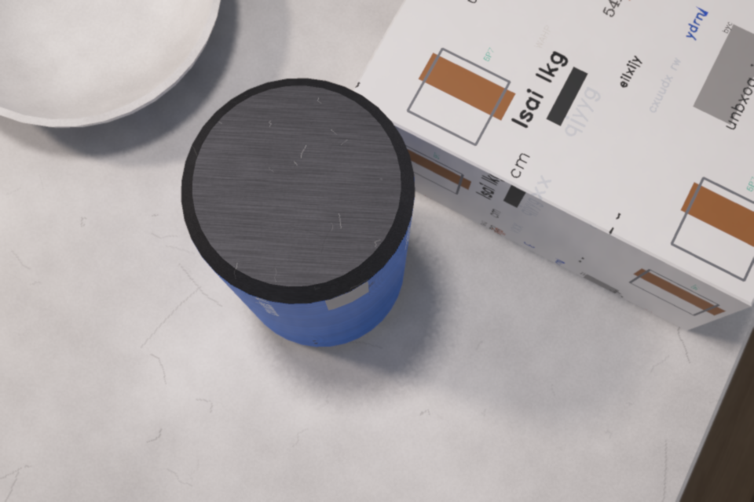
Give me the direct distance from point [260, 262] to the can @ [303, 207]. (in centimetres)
1.9 centimetres.
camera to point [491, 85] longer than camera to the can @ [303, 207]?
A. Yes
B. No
A. Yes
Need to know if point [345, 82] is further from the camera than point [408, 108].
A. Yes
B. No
A. Yes
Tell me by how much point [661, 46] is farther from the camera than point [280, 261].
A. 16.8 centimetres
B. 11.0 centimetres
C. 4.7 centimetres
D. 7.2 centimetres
D. 7.2 centimetres
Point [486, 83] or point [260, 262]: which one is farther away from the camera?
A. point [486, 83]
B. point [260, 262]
A. point [486, 83]
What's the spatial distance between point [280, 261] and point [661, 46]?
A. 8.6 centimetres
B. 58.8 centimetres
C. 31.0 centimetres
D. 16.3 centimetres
D. 16.3 centimetres
